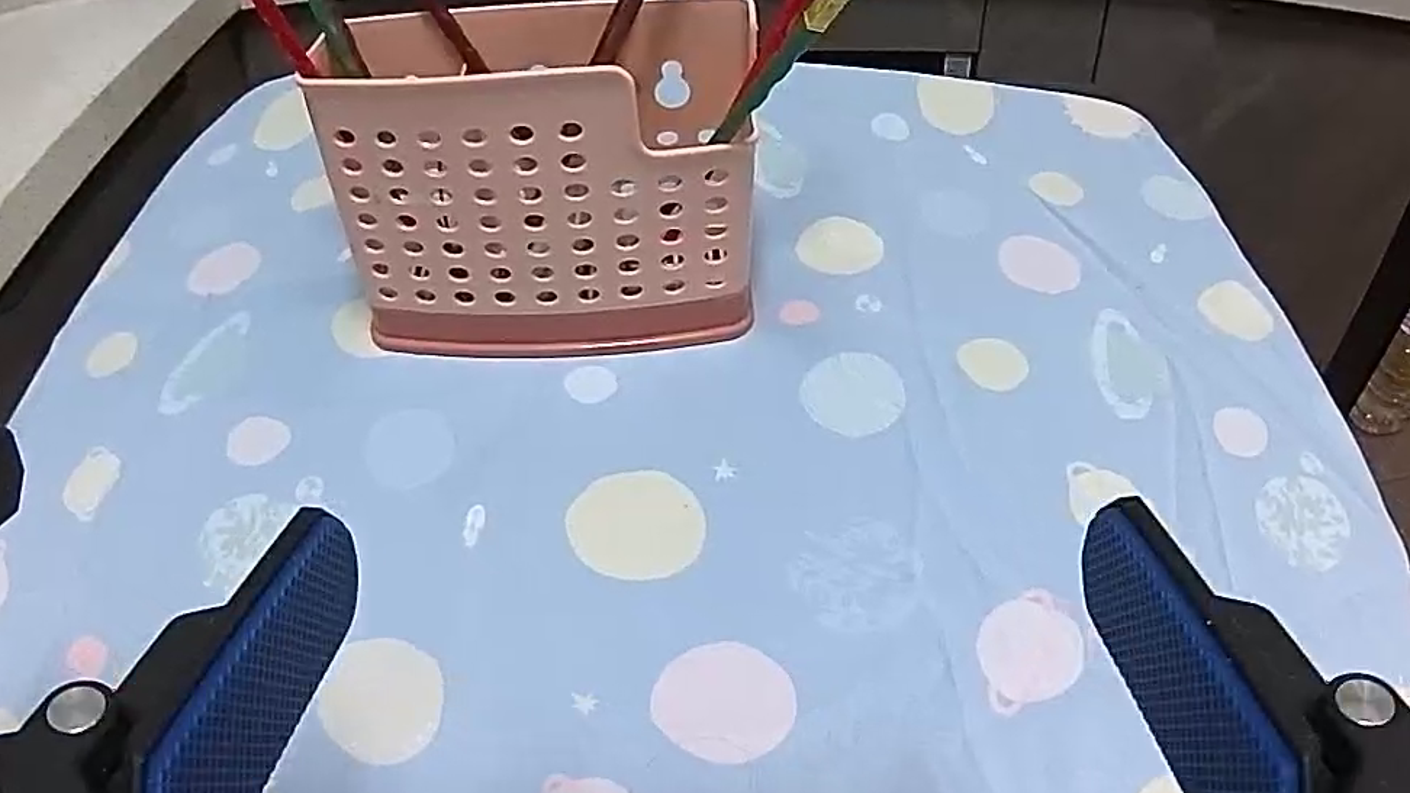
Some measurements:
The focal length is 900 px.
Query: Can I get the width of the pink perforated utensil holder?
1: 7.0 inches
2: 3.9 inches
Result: 1: 7.0 inches
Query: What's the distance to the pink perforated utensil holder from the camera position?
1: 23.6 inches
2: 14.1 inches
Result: 2: 14.1 inches
